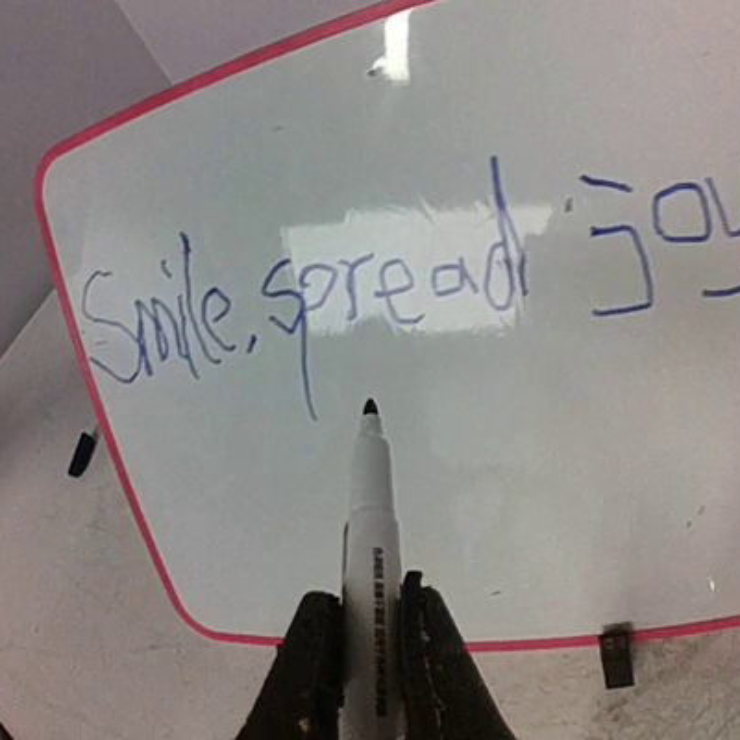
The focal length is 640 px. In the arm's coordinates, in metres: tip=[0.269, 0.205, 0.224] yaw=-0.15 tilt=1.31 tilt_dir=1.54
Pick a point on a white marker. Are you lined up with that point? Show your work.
White marker: pixel (370, 716)
Spot straight below the gripper: (381, 617)
Offset right in the picture ≈ 0.004 m
Offset up in the picture ≈ -0.019 m
Picture right, in the arm's axes = (cos(yaw), sin(yaw)) = (cos(-0.15), sin(-0.15)) = (0.989, -0.149)
Picture up, in the arm's axes = (-sin(yaw), cos(yaw)) = (0.149, 0.989)
Move = offset right · picture right + offset up · picture up = 0.004 · (0.989, -0.149) + (-0.019) · (0.149, 0.989) = (0.001, -0.019) m
New position = tip + move = (0.269, 0.205) + (0.001, -0.019) = (0.270, 0.186) m
Distance to move = √(0.001² + (-0.019)²) = 0.019 m
Lined up (within 0.02 m)? 0.019 < 0.02, so yes
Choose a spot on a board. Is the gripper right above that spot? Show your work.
Board: pixel (526, 204)
Spot straight below the gripper: (381, 617)
Offset right in the picture ≈ 0.040 m
Offset up in the picture ≈ 0.135 m
Picture right, in the arm's axes = (cos(yaw), sin(yaw)) = (cos(-0.15), sin(-0.15)) = (0.989, -0.149)
Picture up, in the arm's axes = (-sin(yaw), cos(yaw)) = (0.149, 0.989)
Move = offset right · picture right + offset up · picture up = 0.040 · (0.989, -0.149) + 0.135 · (0.149, 0.989) = (0.060, 0.128) m
New position = tip + move = (0.269, 0.205) + (0.060, 0.128) = (0.329, 0.333) m
Distance to move = √(0.060² + 0.128²) = 0.141 m
Lined up (within 0.02 m)? 0.141 ≥ 0.02, so no
